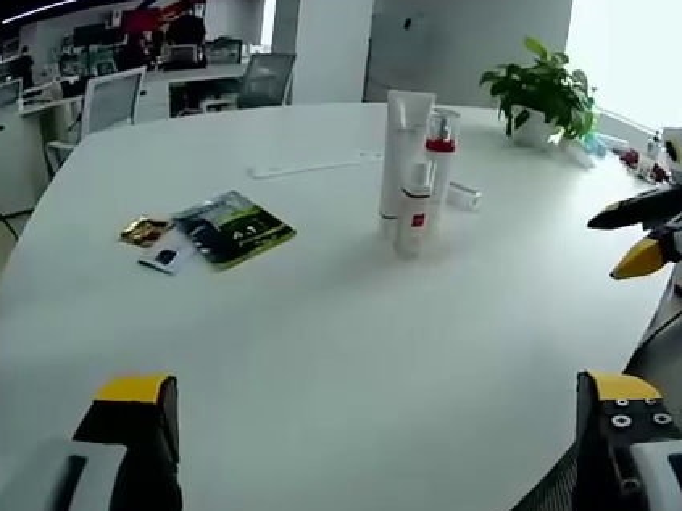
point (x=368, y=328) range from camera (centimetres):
30.9
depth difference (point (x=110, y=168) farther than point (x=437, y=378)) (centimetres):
32.4
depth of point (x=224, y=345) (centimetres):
28.0
